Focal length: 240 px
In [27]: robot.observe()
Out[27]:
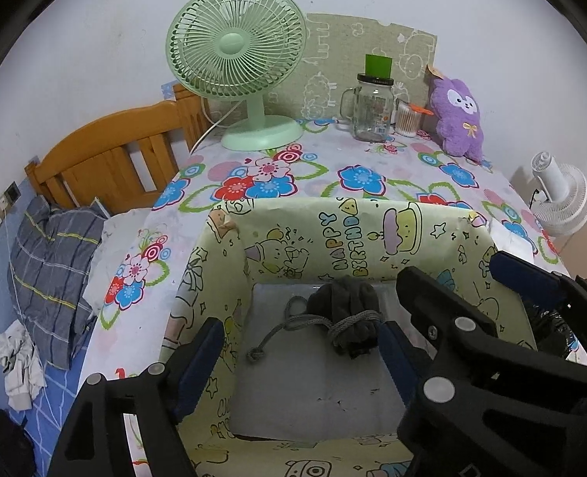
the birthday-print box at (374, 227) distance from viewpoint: 0.157 metres
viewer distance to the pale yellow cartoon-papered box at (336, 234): 0.161 metres
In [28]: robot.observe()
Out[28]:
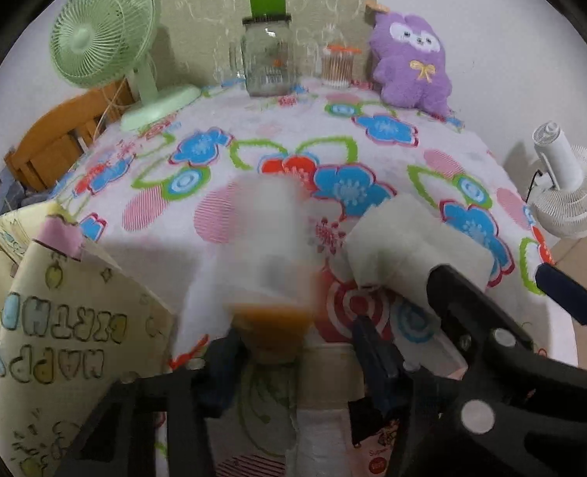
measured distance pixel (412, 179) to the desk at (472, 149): 0.160 metres
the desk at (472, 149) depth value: 0.242 metres
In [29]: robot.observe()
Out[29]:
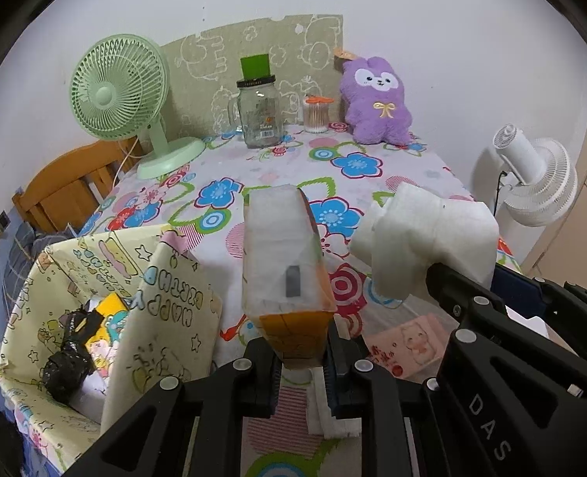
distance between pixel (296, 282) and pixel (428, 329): 0.155 metres
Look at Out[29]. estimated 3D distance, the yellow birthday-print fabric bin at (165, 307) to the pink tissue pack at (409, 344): 0.164 metres
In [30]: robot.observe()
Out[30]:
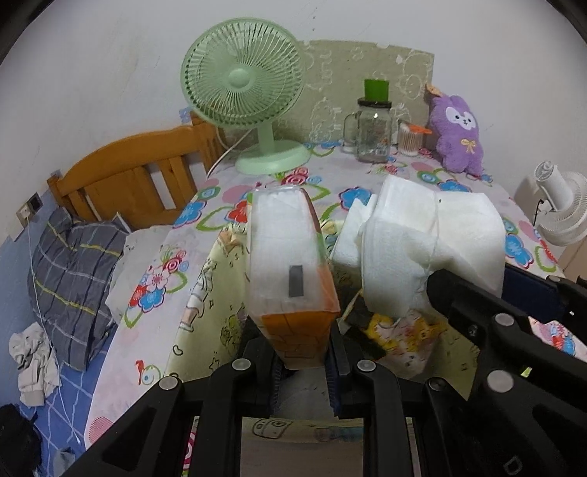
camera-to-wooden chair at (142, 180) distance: 0.675 metres
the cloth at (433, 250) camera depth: 0.089 metres
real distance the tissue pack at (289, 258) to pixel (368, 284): 0.045 metres
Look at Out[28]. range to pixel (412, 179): 0.192 metres
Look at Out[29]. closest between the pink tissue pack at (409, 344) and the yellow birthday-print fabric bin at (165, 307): The yellow birthday-print fabric bin
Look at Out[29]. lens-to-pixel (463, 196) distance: 0.290 metres
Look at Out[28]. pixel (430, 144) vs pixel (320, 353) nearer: Pixel (320, 353)
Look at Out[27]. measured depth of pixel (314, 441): 0.120 metres
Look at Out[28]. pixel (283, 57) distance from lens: 0.282 metres
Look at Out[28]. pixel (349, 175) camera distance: 0.195 metres
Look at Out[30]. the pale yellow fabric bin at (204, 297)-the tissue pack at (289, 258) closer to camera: The tissue pack
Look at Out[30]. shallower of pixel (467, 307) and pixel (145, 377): Pixel (467, 307)
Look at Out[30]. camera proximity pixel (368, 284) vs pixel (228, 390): Pixel (228, 390)
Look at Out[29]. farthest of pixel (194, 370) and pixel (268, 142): Pixel (268, 142)
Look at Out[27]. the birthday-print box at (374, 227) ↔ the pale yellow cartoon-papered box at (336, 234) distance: 0.027 metres
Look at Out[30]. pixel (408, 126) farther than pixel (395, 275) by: 0.382 metres
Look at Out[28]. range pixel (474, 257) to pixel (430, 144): 0.179 metres
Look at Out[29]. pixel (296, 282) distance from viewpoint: 0.063 metres
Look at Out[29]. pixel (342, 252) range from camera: 0.233 metres
